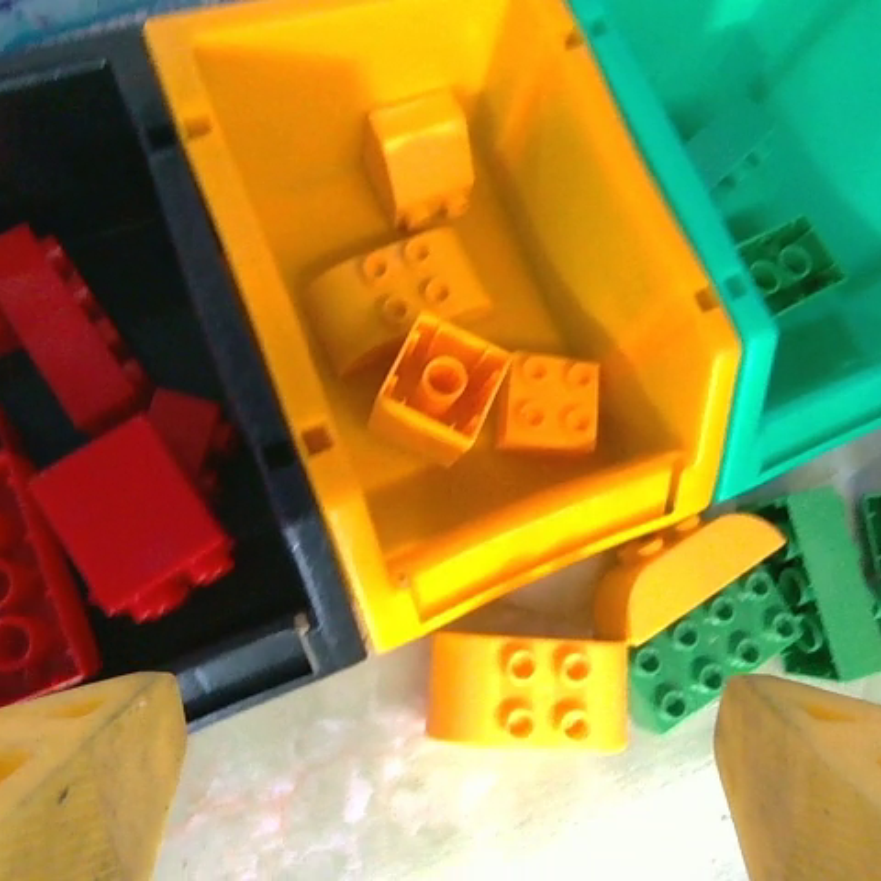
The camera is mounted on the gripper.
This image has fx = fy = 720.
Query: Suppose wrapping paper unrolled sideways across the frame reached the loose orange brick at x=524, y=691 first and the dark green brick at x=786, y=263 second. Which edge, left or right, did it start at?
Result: left
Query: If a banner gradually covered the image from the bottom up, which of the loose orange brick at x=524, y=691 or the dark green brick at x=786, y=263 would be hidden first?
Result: the loose orange brick
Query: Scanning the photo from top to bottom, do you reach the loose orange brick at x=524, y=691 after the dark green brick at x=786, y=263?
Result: yes
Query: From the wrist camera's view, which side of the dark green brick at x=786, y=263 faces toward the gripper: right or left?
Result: left
